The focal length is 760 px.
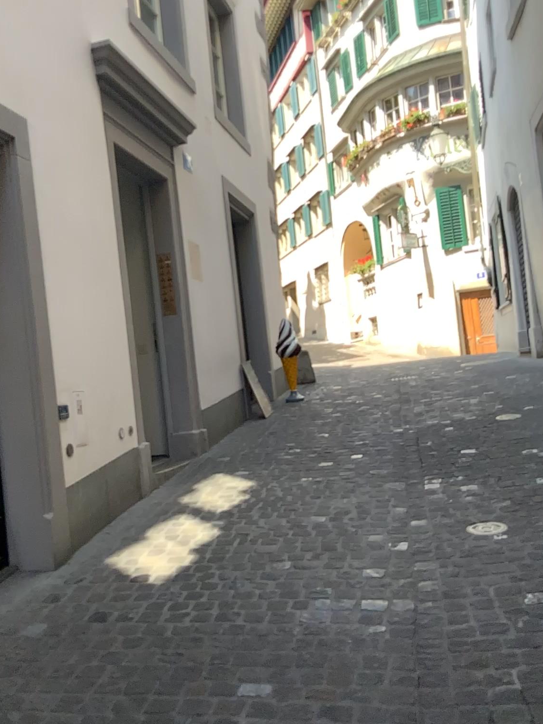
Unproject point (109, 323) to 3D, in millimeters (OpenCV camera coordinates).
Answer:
(-1021, -244, 4795)

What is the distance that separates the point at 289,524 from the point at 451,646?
1.58 metres

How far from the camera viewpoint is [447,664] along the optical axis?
2.45 metres

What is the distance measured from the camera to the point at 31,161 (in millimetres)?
3929

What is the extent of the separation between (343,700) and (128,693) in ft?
2.27

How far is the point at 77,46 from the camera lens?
472cm

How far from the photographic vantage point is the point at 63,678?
2.57 m

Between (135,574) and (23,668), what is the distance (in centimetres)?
86

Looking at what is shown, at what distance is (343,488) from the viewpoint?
4650 mm

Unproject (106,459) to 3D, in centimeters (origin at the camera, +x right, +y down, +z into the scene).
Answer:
(-99, 59, 454)

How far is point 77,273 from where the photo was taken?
4.41 m

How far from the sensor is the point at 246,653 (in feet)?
8.63

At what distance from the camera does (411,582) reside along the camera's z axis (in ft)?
10.2

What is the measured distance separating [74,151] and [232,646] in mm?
3081

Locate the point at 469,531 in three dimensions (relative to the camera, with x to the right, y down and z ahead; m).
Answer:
(0.92, 0.79, 3.60)

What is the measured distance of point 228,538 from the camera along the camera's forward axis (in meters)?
3.90
